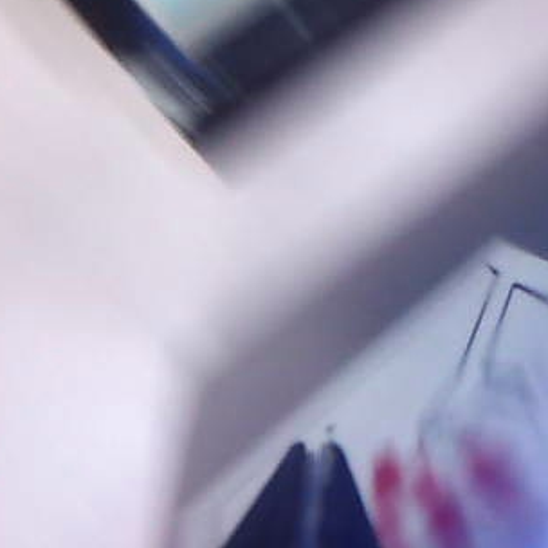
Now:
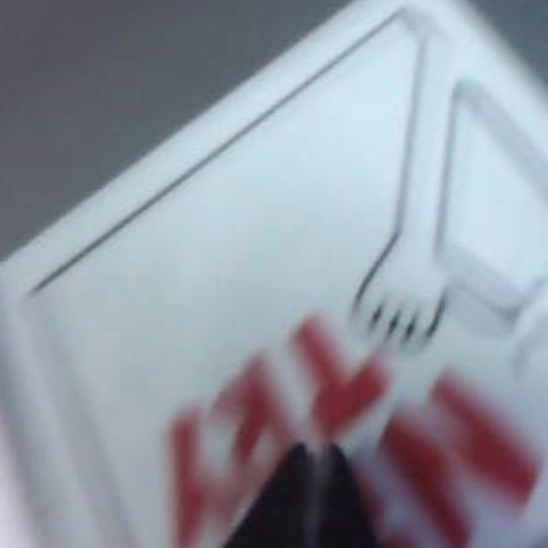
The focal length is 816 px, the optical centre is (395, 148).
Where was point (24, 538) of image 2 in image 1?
out of view
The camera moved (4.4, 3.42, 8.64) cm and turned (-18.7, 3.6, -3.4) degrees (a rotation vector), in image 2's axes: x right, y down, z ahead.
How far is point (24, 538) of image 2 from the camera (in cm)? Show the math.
Match in image 1: out of view, so can't triangulate
Estimated depth ≈ 25.7 cm
